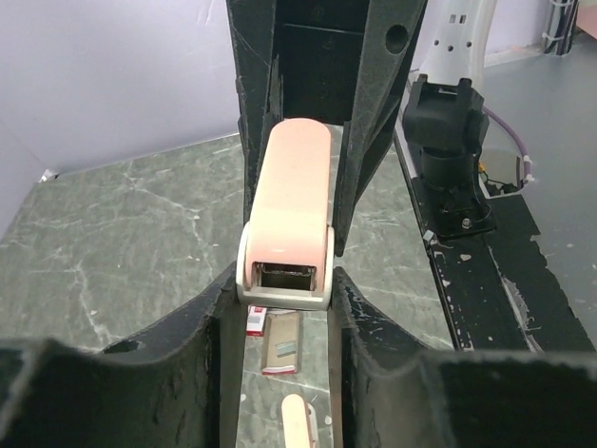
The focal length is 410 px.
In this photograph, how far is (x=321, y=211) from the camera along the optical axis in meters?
0.12

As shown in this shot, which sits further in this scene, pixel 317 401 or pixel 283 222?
pixel 317 401

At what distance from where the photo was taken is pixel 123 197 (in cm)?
72.3

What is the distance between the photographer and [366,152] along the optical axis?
158 millimetres

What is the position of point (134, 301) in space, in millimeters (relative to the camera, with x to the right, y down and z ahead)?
(-221, 105, 556)

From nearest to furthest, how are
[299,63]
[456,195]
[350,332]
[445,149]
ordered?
[350,332] < [299,63] < [445,149] < [456,195]

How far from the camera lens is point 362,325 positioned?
9.1 cm

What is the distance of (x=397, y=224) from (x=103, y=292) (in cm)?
42.0

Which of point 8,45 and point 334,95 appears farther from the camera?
point 8,45

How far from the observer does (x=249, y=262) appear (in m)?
0.12

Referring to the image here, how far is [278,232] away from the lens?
117 mm

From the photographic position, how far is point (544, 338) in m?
0.38

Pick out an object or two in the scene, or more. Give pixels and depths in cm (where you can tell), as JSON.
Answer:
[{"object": "stapler", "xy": [290, 209], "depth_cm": 12.1}, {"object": "grey tray", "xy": [282, 342], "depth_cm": 45.9}, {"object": "red-and-white box", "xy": [258, 321]}]

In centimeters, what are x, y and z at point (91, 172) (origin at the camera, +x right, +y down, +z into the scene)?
(-40.2, -10.0, 80.5)

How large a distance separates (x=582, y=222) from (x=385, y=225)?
0.22 meters

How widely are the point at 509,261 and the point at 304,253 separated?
0.41 metres

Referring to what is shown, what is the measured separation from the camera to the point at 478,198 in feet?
1.65

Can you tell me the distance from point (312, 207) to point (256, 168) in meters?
0.04
